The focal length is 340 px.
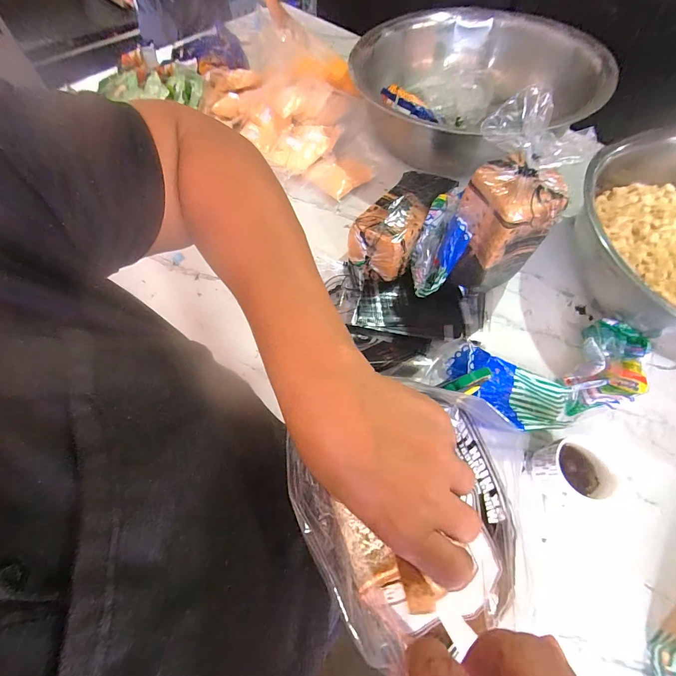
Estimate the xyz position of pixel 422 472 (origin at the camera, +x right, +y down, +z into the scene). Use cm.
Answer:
(4.2, 6.7, 16.8)

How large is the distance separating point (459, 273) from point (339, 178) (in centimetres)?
38.3

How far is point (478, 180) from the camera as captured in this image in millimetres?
515

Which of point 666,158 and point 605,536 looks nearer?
point 605,536

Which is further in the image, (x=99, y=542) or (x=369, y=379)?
(x=369, y=379)

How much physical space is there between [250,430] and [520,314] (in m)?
0.645

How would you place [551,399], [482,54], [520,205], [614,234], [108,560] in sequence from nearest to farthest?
[108,560], [520,205], [551,399], [614,234], [482,54]

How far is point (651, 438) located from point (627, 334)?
17.9 cm

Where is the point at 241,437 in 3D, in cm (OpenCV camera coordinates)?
(-5.7, 5.9, 20.0)

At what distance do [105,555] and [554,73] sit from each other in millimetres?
1319

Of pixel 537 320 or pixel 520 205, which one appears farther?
pixel 537 320

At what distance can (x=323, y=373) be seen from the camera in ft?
0.599

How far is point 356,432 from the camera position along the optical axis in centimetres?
17.1

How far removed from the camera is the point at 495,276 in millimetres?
644

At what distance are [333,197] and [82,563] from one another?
0.804 meters

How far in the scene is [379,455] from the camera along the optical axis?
0.550ft

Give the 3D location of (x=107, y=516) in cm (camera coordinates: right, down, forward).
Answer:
(-9.4, 7.3, 13.6)

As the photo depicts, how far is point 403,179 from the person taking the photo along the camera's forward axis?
2.314ft

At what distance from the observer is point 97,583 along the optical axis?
12.6cm

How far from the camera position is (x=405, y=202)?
0.636 metres

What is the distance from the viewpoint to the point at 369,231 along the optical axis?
23.91 inches

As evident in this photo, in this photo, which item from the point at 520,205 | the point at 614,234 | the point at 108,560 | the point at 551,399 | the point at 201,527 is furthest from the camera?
the point at 614,234

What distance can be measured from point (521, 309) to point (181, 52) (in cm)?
111.2
